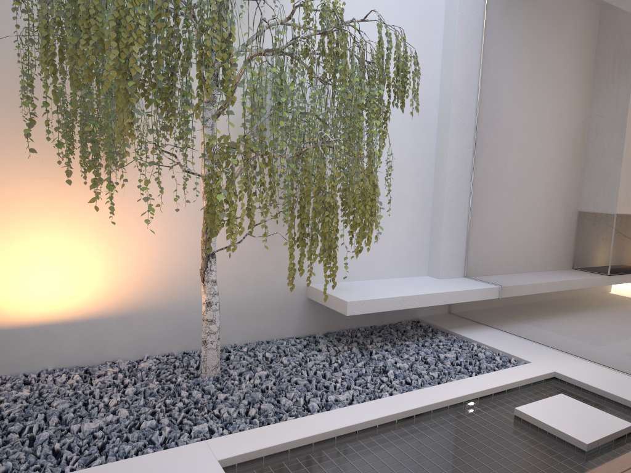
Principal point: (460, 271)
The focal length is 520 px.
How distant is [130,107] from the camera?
73.3 inches

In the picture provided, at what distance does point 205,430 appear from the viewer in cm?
248

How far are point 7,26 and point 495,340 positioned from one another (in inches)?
143

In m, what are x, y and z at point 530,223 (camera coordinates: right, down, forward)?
(0.55, -0.39, 4.20)

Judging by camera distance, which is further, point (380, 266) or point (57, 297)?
point (380, 266)

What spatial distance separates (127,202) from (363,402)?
1.98 metres

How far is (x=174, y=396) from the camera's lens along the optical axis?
115 inches

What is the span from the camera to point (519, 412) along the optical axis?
2869 mm

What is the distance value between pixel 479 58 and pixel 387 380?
294 cm

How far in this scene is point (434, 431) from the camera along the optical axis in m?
2.67

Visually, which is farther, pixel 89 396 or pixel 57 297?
pixel 57 297

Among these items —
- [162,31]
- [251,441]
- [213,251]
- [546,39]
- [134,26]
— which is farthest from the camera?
[546,39]

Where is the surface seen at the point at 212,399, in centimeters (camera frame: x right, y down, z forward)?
(-136, 71, 286)

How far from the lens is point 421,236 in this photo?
471 centimetres

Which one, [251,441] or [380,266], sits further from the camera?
[380,266]

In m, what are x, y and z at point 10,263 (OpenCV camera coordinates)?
(-2.57, -0.04, 2.95)

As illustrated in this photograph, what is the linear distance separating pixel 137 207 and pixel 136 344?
0.90 metres

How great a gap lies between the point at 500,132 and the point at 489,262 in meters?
1.13

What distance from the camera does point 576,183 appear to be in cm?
382

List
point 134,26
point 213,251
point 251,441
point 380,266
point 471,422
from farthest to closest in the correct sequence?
1. point 380,266
2. point 213,251
3. point 471,422
4. point 251,441
5. point 134,26

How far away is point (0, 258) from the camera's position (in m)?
2.92

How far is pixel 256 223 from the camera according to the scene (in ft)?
12.4

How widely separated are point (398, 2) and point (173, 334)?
3.04 meters
